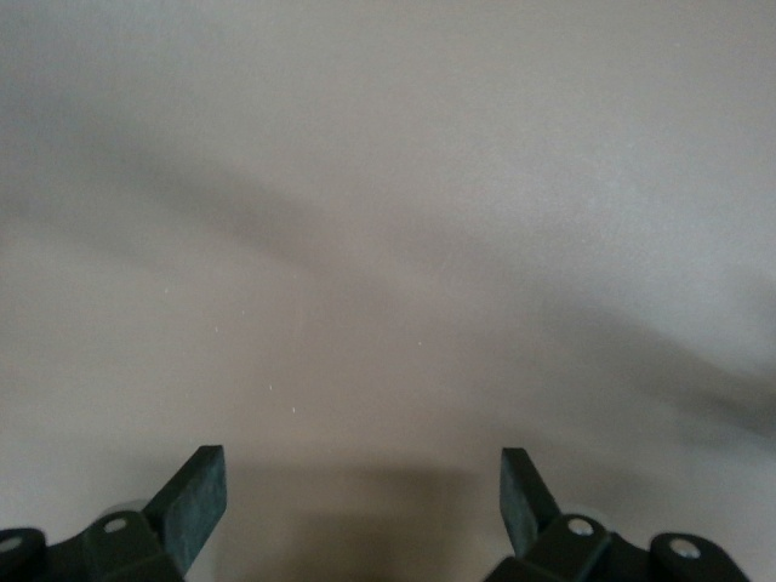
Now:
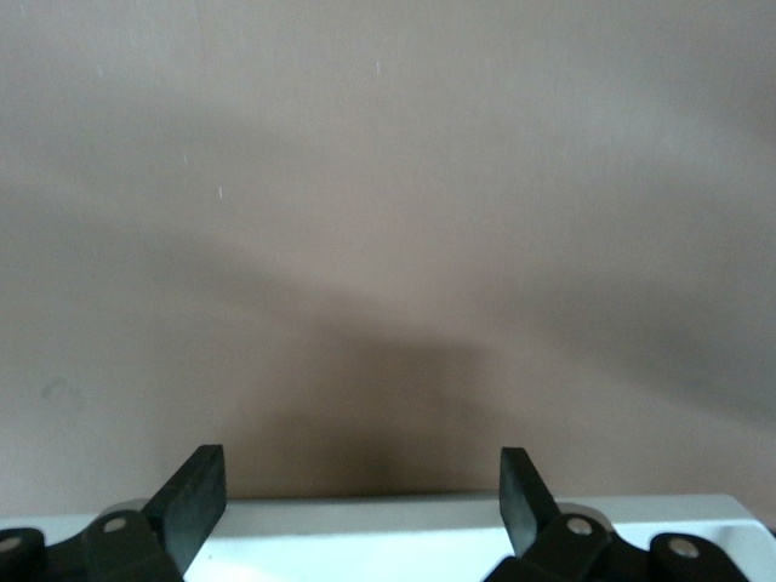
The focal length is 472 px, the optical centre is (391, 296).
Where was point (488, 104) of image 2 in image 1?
[490, 367]
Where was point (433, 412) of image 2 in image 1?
[424, 546]
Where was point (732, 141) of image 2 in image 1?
[645, 397]
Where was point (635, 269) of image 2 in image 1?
[574, 466]
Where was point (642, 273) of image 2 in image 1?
[578, 468]
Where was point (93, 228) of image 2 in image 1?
[192, 423]
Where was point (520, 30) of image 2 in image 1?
[518, 327]
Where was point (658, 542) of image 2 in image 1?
on the gripper
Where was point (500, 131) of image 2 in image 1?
[495, 383]
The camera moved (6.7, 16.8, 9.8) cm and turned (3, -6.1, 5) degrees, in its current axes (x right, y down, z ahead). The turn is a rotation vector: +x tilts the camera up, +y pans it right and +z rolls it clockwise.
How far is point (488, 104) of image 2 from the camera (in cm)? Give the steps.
Match in image 1: (490, 367)
Lens distortion: small
With the camera's turn undone = (490, 367) rotated by (-3, 6.1, -5) degrees = (552, 383)
Disparity in y = 383 - 104 = 279 px
Pixels from centre = 383 - 296 = 87 px
Depth = (focal length * move down - pixels from centre * move ahead) / disparity = (472 * 16.8 - 87 * 9.8) / 279 = (7929.6 - 852.6) / 279 = 7077 / 279 = 25.4 cm
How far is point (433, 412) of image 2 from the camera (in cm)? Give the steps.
Match in image 1: (424, 546)
Lens distortion: small
With the camera's turn undone = (424, 546) rotated by (-3, 6.1, -5) degrees = (501, 577)
Disparity in y = 577 - 412 = 165 px
Pixels from centre = 577 - 296 = 281 px
Depth = (focal length * move down - pixels from centre * move ahead) / disparity = (472 * 16.8 - 281 * 9.8) / 165 = (7929.6 - 2753.8) / 165 = 5175.8 / 165 = 31.4 cm
